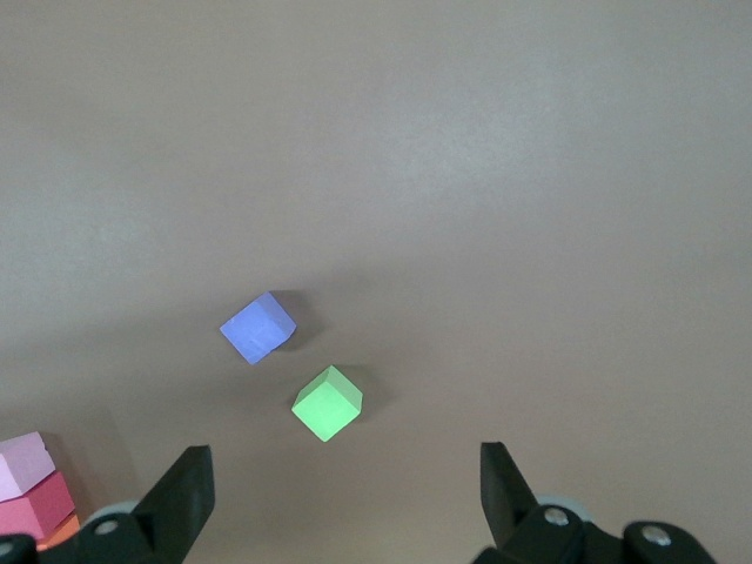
From the end effector fingertips to the loose purple cube seen at (259, 327) it is 39.5 centimeters.
The side of the gripper that the green cube seen at (328, 402) is on is the left.
